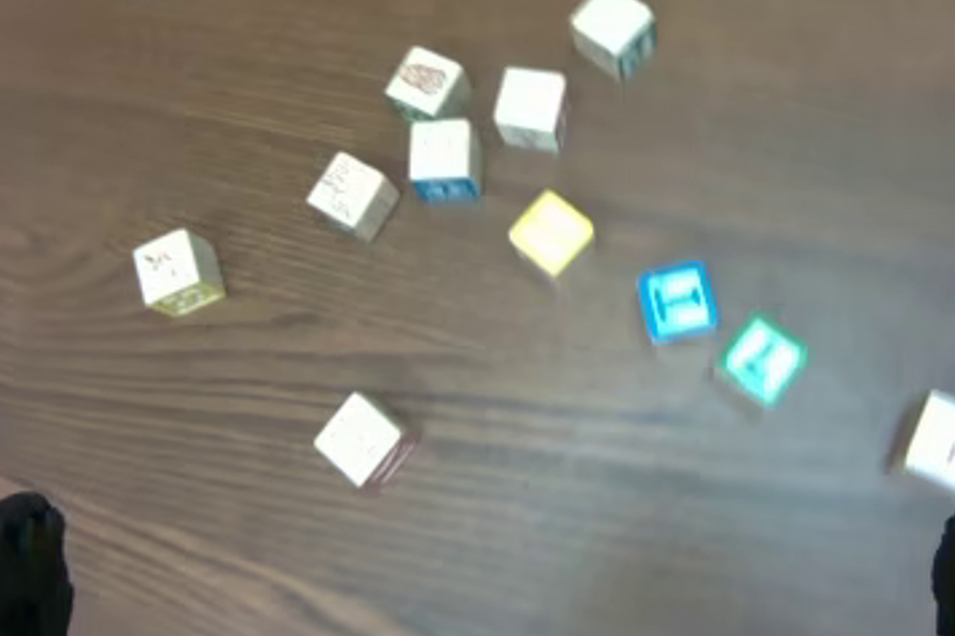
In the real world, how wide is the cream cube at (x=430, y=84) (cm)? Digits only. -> 3.6
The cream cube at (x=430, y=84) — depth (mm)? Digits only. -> 443
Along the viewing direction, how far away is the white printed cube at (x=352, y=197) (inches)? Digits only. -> 17.0
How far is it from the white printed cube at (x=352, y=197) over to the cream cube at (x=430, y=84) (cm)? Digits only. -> 6.9
